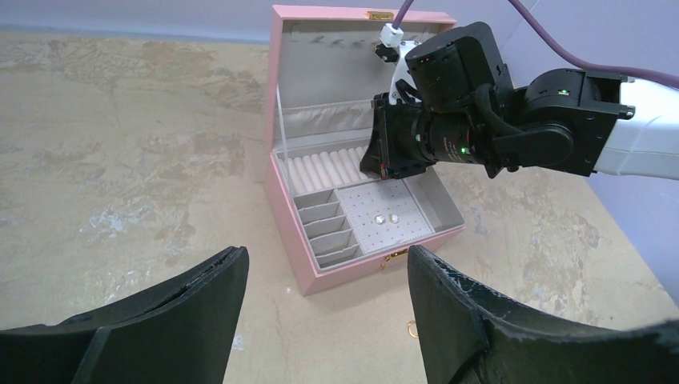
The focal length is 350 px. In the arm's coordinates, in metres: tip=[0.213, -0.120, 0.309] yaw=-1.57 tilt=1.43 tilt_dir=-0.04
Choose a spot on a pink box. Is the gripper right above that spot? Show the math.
Pink box: pixel (352, 218)
Going straight down, the gripper lands at: (262, 359)
Gap right in the picture ≈ 0.084 m
Gap up in the picture ≈ 0.155 m
Picture right, in the arm's axes = (cos(yaw), sin(yaw)) = (cos(-1.57), sin(-1.57)) = (0.001, -1.000)
Picture up, in the arm's axes = (-sin(yaw), cos(yaw)) = (1.000, 0.001)
Move = gap right × picture right + gap up × picture up = 0.084 × (0.001, -1.000) + 0.155 × (1.000, 0.001) = (0.155, -0.084) m
New position = tip + move = (0.213, -0.120) + (0.155, -0.084) = (0.368, -0.204) m
Distance to move = √(0.155² + (-0.084)²) = 0.176 m
Lined up (within 0.02 m)? 0.176 ≥ 0.02, so no
